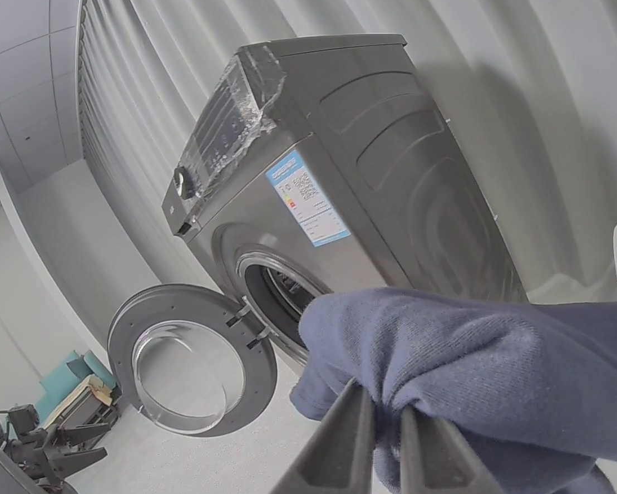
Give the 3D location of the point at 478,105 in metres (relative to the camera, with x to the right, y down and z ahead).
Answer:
(0.409, -0.355, 0.583)

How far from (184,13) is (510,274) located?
153.2cm

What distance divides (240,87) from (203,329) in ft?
1.923

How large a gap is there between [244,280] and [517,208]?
2.366 feet

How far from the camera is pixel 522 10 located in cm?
39.3

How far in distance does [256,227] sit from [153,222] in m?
2.632

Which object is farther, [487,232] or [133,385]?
[133,385]

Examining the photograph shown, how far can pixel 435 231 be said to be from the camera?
15.46 inches

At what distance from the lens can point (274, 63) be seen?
10.96 inches

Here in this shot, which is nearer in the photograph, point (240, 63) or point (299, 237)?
point (240, 63)

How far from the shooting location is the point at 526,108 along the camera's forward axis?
0.465 meters

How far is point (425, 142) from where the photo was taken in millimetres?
435

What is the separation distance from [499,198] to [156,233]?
9.624 feet

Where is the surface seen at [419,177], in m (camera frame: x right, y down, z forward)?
(0.162, -0.104, 0.398)

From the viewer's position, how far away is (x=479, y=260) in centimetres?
46.1

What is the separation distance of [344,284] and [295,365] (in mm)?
491

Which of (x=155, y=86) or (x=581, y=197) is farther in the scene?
(x=155, y=86)

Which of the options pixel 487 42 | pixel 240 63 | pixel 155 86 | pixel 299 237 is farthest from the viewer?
pixel 155 86

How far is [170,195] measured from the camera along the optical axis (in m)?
0.629

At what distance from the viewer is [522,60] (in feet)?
1.396

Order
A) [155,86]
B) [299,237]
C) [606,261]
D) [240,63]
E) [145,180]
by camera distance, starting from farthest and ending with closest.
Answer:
[145,180], [155,86], [606,261], [299,237], [240,63]

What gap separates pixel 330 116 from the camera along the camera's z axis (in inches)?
12.54

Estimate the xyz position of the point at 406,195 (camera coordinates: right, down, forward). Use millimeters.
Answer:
(131, -70, 370)
